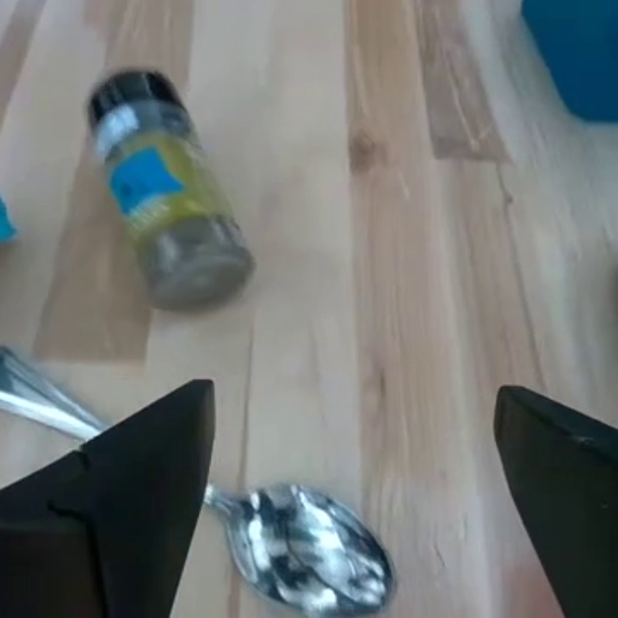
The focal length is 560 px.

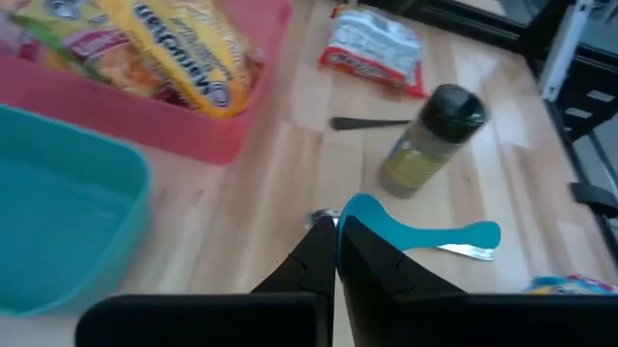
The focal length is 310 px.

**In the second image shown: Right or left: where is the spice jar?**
right

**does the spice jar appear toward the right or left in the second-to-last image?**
left

